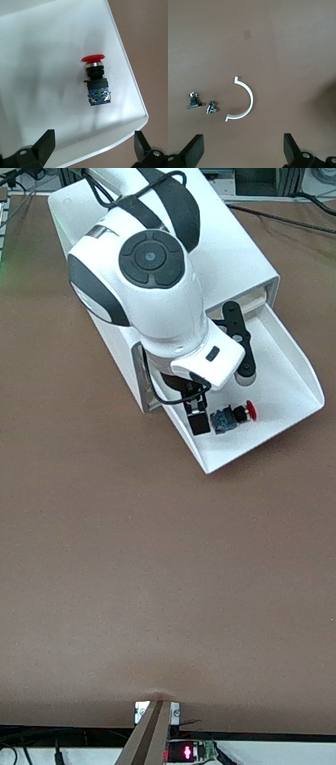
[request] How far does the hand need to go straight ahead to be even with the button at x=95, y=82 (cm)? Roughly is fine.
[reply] roughly 7 cm
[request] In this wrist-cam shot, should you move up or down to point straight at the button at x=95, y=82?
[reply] up
